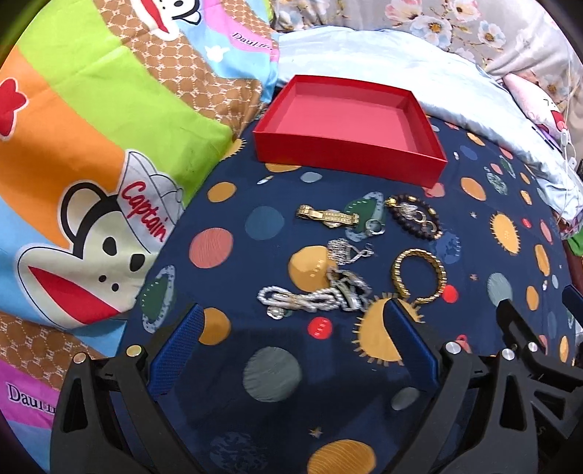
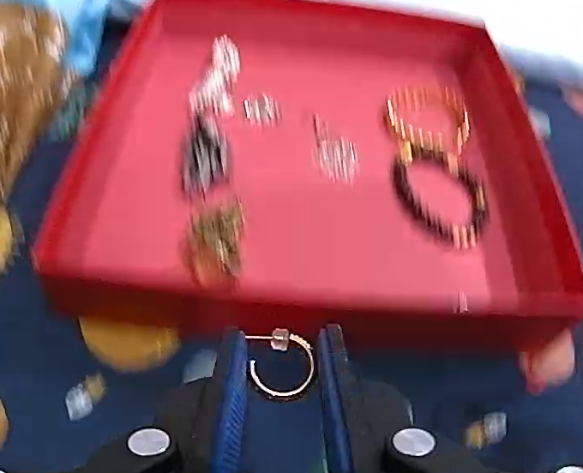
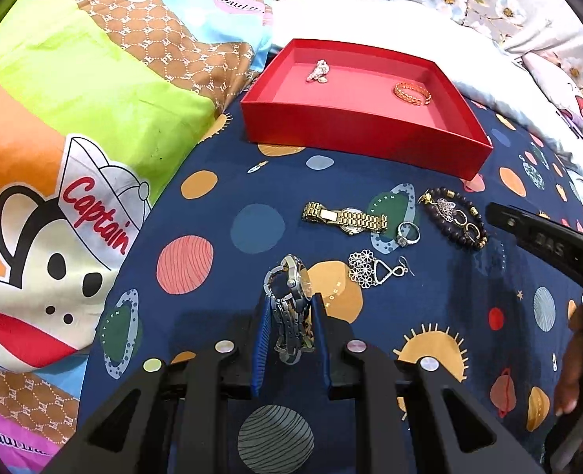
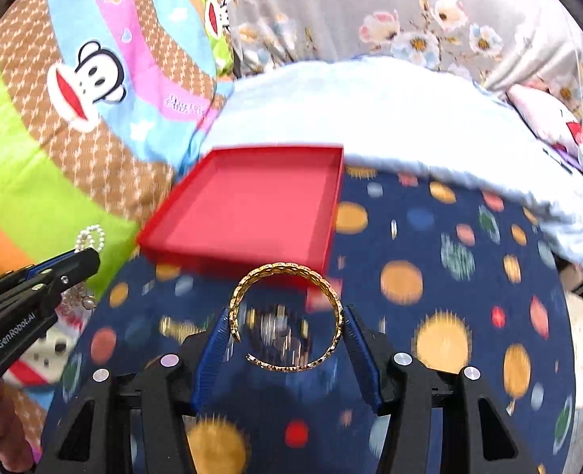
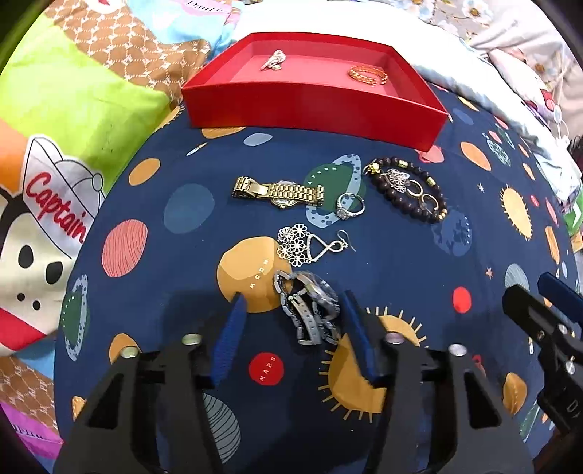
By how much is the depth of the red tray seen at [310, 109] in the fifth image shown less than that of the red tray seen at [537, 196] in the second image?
100 millimeters
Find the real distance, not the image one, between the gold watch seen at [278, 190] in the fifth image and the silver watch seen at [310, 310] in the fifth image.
82 millimeters
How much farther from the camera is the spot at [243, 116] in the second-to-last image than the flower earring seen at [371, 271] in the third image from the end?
363 millimeters
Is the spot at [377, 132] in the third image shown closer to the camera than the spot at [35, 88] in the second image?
yes
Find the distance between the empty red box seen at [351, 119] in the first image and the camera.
345 millimeters
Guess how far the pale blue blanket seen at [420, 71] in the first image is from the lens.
459 millimeters
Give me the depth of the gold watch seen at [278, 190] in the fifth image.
152 millimeters
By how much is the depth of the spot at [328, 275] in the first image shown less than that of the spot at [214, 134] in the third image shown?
46 millimeters
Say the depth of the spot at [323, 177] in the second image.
301 millimeters
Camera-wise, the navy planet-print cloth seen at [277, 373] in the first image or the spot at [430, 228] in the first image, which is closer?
the navy planet-print cloth seen at [277, 373] in the first image
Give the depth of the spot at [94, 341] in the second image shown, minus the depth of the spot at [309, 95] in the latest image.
71 millimeters
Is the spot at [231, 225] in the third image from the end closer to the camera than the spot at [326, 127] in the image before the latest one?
yes
